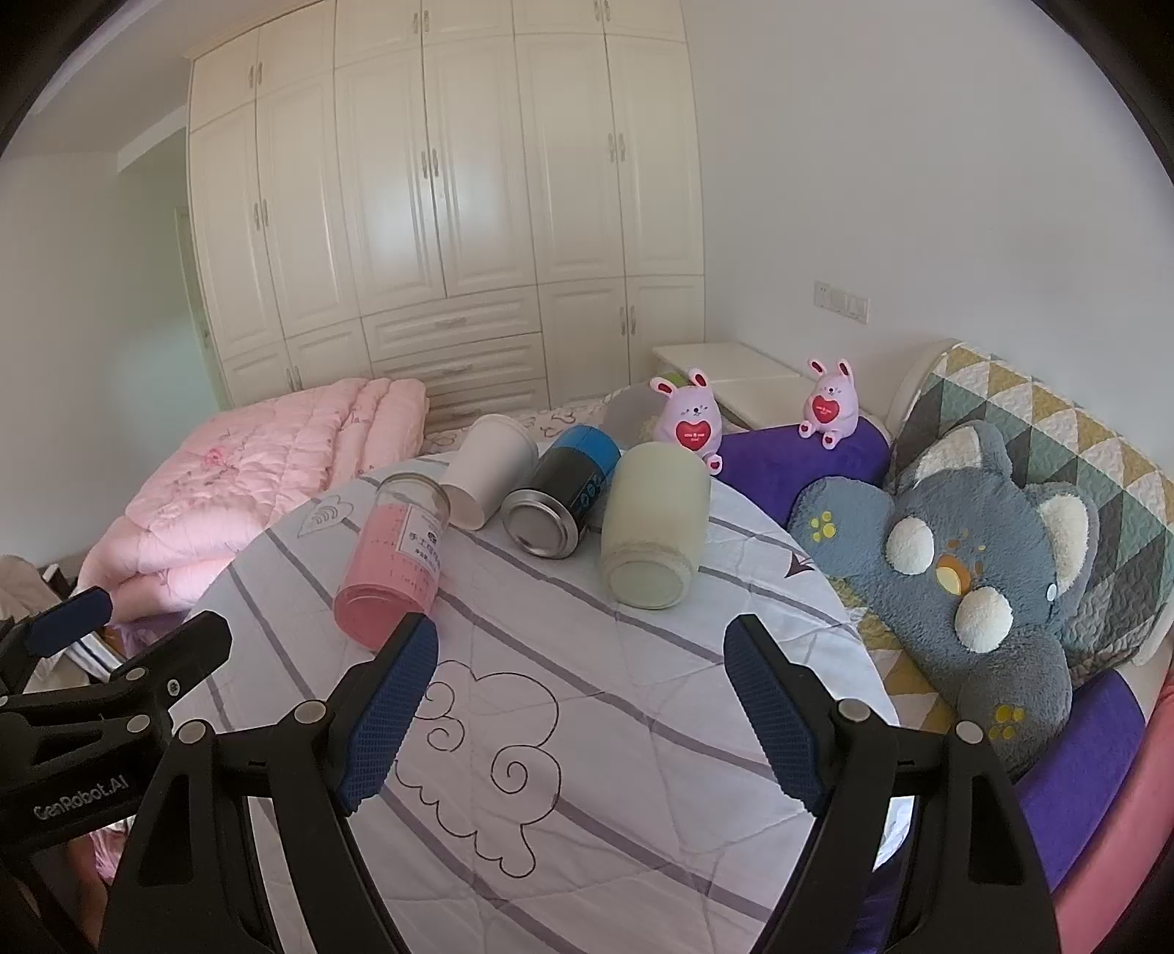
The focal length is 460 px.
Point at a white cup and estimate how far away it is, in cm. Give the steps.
Location: (495, 459)
Edge pixels: (458, 526), (517, 422)
Apparent size = √((517 − 458)² + (526 − 422)²) = 120 px
True size ≈ 10.9 cm
Distance = focal length × true size ÷ apparent size = 460 × 10.9 ÷ 120 = 41.8 cm
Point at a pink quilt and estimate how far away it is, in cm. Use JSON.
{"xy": [250, 465], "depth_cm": 93.7}
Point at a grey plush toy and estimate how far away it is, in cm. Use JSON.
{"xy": [960, 551], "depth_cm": 48.5}
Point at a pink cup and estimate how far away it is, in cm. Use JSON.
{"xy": [393, 574], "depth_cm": 26.1}
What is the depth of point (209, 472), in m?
0.93
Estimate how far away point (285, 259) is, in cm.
146.3
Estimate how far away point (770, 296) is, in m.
1.45
